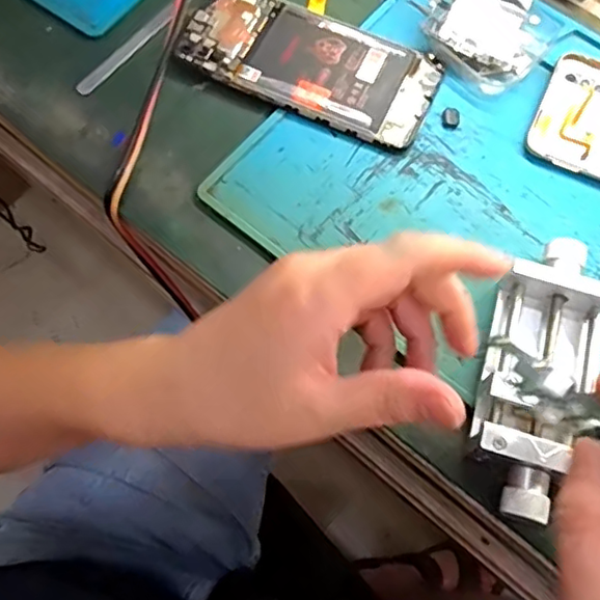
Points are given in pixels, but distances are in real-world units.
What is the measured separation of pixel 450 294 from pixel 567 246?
0.106 meters

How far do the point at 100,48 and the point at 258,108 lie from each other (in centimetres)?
11.1

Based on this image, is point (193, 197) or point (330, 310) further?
point (193, 197)

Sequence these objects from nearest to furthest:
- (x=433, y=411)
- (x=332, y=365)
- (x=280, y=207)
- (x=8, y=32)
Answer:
(x=433, y=411)
(x=332, y=365)
(x=280, y=207)
(x=8, y=32)

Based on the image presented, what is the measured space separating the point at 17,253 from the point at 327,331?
1088 mm

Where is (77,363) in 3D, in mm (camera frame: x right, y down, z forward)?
(-106, 30, 303)

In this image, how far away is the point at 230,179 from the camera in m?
0.361

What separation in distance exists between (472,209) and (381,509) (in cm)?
74.6

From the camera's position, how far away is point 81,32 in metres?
0.398

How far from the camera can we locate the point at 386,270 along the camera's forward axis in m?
0.235

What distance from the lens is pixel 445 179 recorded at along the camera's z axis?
36.1 centimetres

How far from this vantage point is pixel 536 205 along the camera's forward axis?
35.4 centimetres

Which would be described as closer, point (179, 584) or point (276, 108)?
point (276, 108)

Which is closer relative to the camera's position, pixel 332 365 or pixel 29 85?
pixel 332 365

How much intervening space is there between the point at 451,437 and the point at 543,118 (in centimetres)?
19.9

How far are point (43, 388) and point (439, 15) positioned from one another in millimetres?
307

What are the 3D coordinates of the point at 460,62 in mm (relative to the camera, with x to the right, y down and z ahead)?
(100, -148, 381)

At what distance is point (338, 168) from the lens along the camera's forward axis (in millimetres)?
363

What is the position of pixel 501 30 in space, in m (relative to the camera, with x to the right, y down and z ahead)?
(0.124, -0.165, 0.374)

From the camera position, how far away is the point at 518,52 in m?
0.375

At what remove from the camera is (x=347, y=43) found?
0.380m

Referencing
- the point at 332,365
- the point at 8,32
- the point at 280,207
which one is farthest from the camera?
the point at 8,32

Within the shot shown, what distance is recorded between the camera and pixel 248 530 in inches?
22.77
